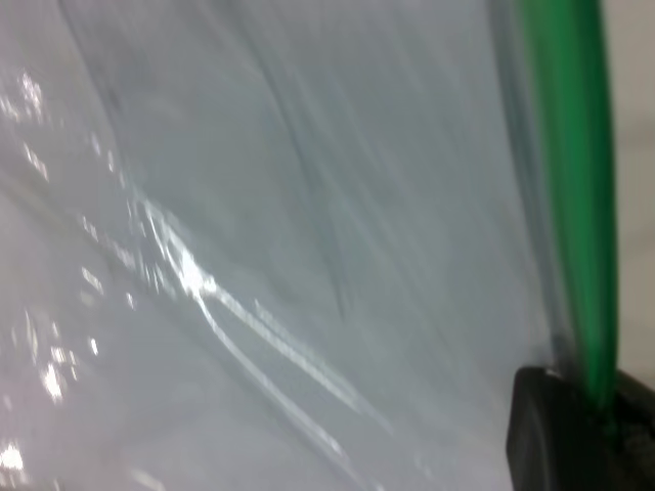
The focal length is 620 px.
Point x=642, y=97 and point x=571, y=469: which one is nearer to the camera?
point x=571, y=469
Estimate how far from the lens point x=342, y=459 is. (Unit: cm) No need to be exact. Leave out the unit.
18
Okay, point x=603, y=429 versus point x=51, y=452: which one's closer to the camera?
point x=603, y=429
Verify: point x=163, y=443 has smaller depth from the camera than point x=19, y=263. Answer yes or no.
Yes.
